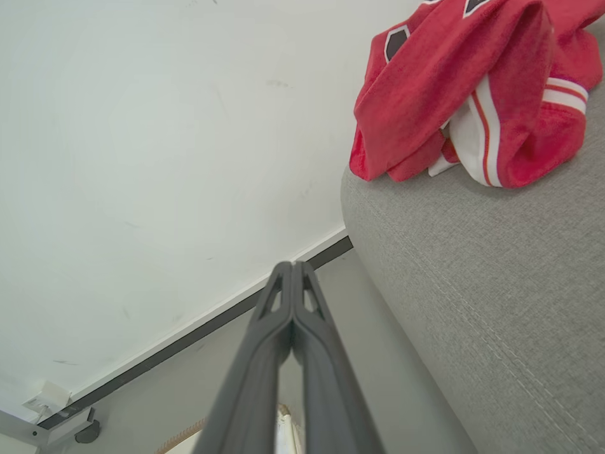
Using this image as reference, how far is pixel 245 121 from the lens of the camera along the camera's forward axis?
0.627 meters

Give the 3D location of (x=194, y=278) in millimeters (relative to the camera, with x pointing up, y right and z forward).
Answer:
(-133, -279, 777)

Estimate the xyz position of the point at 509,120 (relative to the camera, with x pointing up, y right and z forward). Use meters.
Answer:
(0.067, 0.131, 0.201)

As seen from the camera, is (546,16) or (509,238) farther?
(509,238)

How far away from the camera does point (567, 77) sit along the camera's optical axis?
0.666ft

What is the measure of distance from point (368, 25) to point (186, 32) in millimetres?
323

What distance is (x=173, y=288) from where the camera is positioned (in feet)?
2.559

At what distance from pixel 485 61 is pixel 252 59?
0.488 m

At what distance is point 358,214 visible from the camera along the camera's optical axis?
1.274 feet

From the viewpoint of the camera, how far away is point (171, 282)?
2.519 feet

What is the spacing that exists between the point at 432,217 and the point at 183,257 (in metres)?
0.626

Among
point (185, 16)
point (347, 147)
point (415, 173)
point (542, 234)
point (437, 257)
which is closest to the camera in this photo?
point (542, 234)

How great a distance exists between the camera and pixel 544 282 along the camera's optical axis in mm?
178

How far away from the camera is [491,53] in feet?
0.587

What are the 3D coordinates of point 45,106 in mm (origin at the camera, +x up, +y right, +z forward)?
(219, -465, 547)

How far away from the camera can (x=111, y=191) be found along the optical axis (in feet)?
2.092

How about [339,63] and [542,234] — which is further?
[339,63]

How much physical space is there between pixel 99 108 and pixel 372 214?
1.769ft

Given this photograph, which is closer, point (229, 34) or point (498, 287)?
point (498, 287)

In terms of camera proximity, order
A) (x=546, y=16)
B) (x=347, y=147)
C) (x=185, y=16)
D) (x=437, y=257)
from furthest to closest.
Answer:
(x=347, y=147) > (x=185, y=16) > (x=437, y=257) > (x=546, y=16)

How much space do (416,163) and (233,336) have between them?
70.2 cm

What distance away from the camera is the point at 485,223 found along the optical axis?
0.229 m

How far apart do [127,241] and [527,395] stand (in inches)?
29.68
